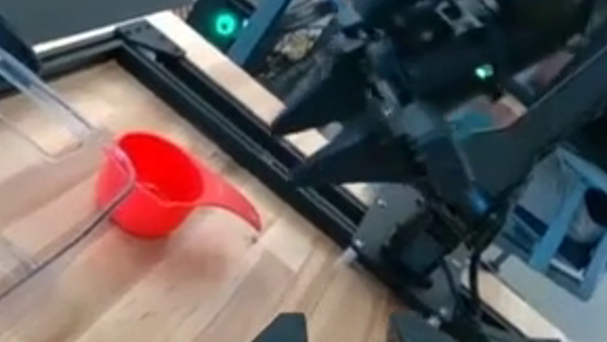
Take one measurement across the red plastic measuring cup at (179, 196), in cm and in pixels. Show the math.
Real span ≈ 7.1 cm
Edge pixels: (150, 236), (201, 167)
Span in the image = √((201 − 150)² + (236 − 167)²) = 86 px
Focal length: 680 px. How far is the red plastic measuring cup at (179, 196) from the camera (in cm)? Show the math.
Distance = focal length × real span / span in the image = 680 × 7.1 / 86 = 56.1 cm
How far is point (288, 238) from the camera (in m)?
0.656
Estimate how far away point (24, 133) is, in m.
0.539
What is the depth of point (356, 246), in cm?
68.1
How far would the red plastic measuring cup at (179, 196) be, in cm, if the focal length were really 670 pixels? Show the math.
Distance = focal length × real span / span in the image = 670 × 7.1 / 86 = 55.3 cm
